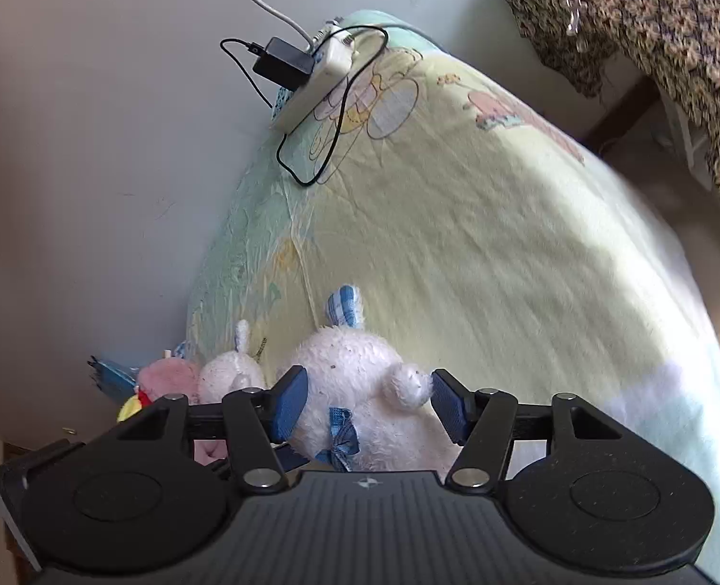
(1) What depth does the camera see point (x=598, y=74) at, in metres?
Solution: 0.50 m
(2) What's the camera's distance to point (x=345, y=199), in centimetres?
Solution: 30 cm
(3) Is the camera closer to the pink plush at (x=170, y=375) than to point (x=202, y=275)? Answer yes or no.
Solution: Yes
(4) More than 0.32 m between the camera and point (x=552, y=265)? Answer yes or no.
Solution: No
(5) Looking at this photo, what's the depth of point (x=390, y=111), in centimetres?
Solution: 28 cm
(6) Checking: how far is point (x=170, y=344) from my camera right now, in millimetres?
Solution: 984 mm
